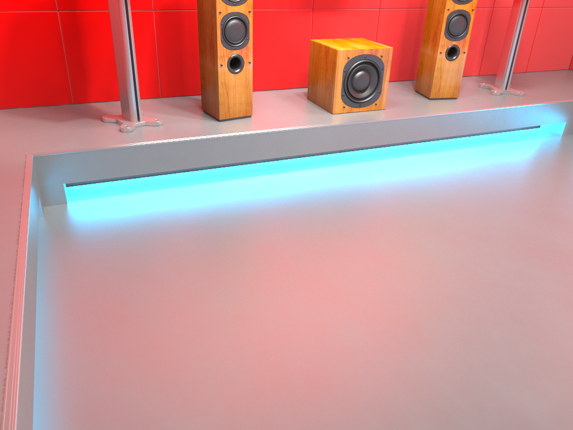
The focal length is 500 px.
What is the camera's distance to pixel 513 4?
328cm

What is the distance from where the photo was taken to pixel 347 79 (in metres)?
2.81

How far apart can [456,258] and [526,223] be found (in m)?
0.54

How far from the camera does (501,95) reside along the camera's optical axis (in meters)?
3.41

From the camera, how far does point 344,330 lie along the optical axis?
1.60 meters

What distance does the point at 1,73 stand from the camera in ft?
8.73

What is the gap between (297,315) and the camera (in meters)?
1.66

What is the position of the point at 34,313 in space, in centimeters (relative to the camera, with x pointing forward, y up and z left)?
(144, -29, 73)

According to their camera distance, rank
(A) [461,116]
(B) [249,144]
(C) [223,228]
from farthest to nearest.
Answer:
(A) [461,116] → (B) [249,144] → (C) [223,228]

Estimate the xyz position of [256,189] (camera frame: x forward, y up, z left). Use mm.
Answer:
(2521, 129, 155)

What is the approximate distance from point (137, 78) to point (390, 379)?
1867 mm

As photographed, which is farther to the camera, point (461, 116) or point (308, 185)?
point (461, 116)

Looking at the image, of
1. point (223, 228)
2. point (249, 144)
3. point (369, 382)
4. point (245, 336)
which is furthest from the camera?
point (249, 144)

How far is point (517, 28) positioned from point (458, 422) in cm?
285

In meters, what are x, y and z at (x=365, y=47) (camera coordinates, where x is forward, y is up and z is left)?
(2.78, 0.94, -0.44)

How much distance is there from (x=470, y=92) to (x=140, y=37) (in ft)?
7.27

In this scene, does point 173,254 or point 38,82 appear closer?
point 173,254

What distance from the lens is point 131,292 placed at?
1.74m

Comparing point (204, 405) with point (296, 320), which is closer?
point (204, 405)

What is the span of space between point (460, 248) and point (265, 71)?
180cm

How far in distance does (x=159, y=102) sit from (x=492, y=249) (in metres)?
2.03

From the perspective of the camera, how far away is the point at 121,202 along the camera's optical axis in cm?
235

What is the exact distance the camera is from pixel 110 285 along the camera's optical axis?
69.8 inches
